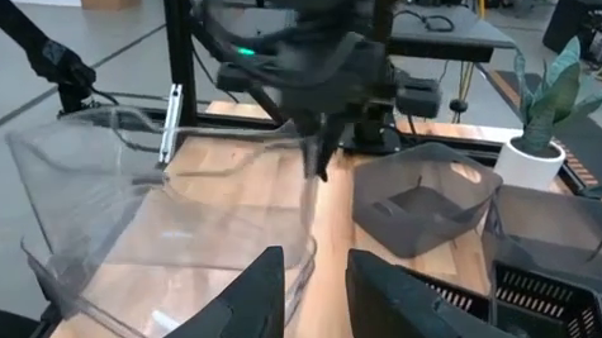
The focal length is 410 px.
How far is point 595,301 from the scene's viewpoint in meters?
0.458

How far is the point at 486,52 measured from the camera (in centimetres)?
107.2

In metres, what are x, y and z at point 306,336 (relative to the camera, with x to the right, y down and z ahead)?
(0.006, 0.189, 0.452)

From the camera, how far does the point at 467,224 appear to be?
0.610 metres

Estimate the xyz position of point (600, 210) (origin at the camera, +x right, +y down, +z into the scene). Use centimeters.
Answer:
(42.2, 6.0, 58.9)

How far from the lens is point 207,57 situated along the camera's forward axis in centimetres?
83.8

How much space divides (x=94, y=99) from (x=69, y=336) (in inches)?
23.10

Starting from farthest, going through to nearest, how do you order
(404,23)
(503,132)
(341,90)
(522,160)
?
1. (404,23)
2. (503,132)
3. (522,160)
4. (341,90)

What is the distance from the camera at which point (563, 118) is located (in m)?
0.663

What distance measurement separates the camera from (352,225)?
2.057ft

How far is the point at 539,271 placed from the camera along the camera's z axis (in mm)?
489

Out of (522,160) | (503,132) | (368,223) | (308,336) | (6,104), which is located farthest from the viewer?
(6,104)

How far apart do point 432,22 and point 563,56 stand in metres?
0.542

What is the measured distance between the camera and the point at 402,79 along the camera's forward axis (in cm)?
32.6

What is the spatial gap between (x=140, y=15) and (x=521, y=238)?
5241 millimetres

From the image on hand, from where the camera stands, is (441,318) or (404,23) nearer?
(441,318)

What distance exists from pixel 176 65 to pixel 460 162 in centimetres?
53.5

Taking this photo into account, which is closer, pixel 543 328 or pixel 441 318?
pixel 441 318

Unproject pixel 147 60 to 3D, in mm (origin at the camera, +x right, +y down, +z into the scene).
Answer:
(-1369, -969, 3617)

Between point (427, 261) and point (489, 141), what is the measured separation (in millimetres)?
416

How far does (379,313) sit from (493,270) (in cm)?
47.1

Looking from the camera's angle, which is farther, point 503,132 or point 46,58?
point 503,132

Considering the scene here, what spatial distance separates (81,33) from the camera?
13.628ft
